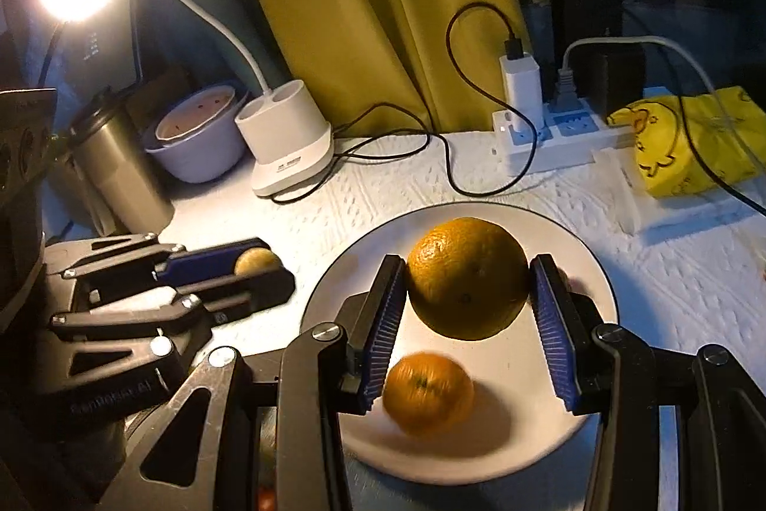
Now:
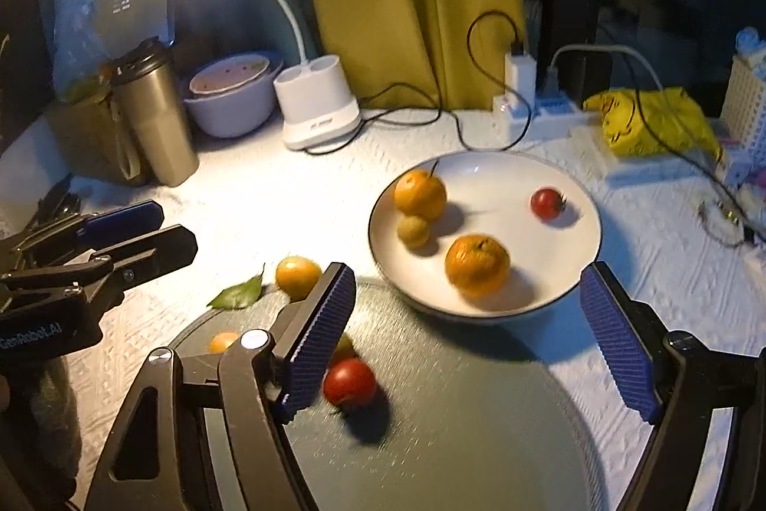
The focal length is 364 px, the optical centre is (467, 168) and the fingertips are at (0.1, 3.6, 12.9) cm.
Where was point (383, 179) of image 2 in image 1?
[346, 237]
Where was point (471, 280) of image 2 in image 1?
[411, 424]
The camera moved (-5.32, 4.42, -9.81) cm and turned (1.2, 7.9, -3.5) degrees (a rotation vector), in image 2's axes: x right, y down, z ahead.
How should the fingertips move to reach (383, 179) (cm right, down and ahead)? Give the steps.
Same point in image 1: (346, 237)
Lens distortion: small
Without the rotation = (346, 237) rotated by (-1.2, -7.9, 3.5) degrees = (282, 240)
Parallax in x = 282 - 383 = -101 px
Pixels from centre = 282 - 467 = -185 px
Depth = (focal length * move right - pixels from centre * move ahead) / parallax = (364 * (-5.32) - (-185) * (-9.81)) / (-101) = (-1936.48 - 1814.85) / (-101) = -3751.33 / (-101) = 37.1 cm
Right of the camera = (x - centre x) * depth / focal length = (383 - 467) * 37.1 / 364 = -8.6 cm
Down from the camera = (y - centre y) * depth / focal length = (179 - 168) * 37.1 / 364 = 1.1 cm
Offset = (right, down, depth) - fingertips = (-8.6, 1.1, 37.1) - (0.1, 3.6, 12.9) = (-8.7, -2.5, 24.2) cm
Between the fingers? no
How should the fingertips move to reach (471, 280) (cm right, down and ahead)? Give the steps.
Same point in image 1: (411, 424)
Lens distortion: too large to triangulate
Depth by eye: about 22.5 cm
Right of the camera: about 0.3 cm
Down from the camera: about 7.2 cm
Offset = (right, down, depth) - fingertips = (0.3, 7.2, 22.5) - (0.1, 3.6, 12.9) = (0.2, 3.6, 9.6) cm
Between the fingers? no
